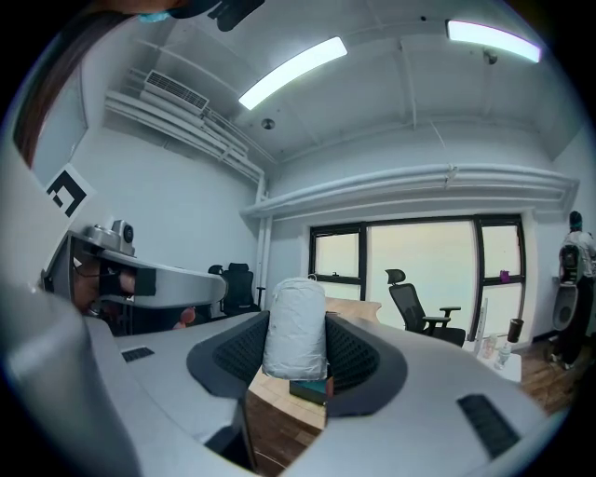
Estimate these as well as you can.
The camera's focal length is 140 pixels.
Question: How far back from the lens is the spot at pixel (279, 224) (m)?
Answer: 2.57

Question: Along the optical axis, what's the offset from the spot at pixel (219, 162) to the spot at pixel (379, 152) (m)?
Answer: -0.42

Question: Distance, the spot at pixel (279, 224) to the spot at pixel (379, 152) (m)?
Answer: 2.02

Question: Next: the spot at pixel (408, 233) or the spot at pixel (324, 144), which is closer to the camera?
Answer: spot at pixel (408, 233)

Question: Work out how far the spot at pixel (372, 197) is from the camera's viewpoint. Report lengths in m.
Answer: 1.73

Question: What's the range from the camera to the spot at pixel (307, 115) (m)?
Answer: 1.73

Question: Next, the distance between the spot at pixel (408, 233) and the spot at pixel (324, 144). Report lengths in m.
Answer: 1.97

